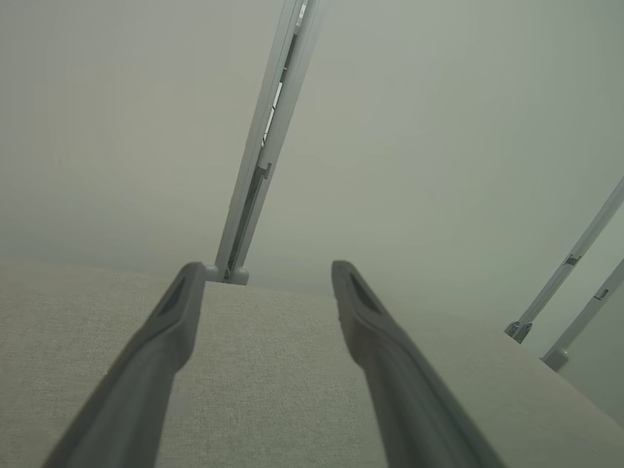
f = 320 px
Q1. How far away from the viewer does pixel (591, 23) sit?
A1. approximately 73.4 cm

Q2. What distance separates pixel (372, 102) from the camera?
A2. approximately 68.0 cm

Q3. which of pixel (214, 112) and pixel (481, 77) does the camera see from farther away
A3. pixel (481, 77)

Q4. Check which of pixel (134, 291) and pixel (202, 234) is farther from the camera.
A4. pixel (202, 234)

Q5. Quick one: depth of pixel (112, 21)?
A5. approximately 47.4 cm

